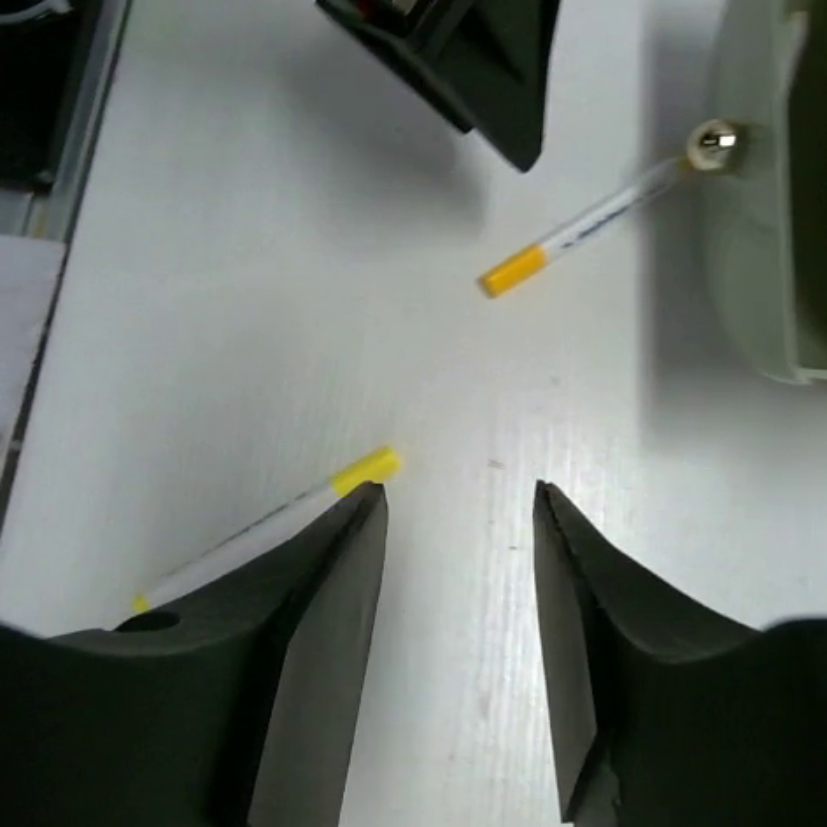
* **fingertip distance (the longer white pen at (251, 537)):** 7 inches
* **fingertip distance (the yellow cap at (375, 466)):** 6 inches
